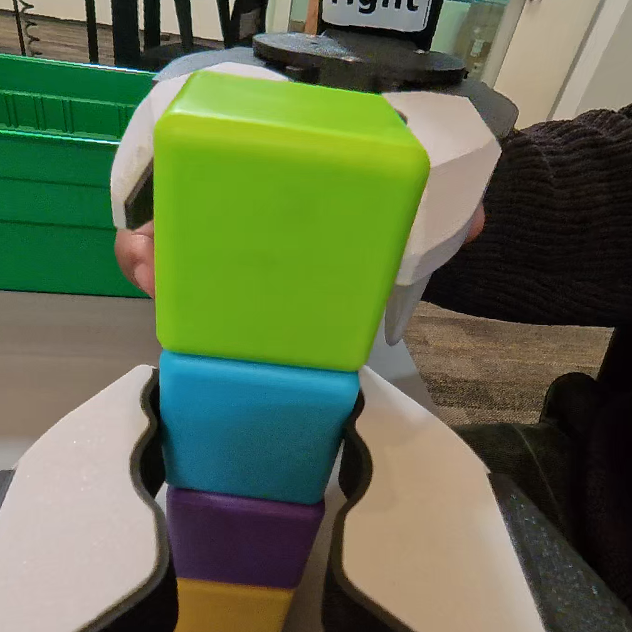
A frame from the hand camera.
1. Tell me if point 24,258 is nearer to the camera than 200 millimeters.
no
2. is point 411,479 closer than 61 millimeters to the camera
no
3. Between point 527,466 and point 108,542, which is further from where the shot was taken?
point 527,466
4. Depth of point 396,182 from the viewer? [mm]
87
5. Who is nearer to the camera, point 468,412 or point 1,68?
point 1,68
6. Please compute the straight-line distance between point 527,466 and point 1,68. [mm]
517
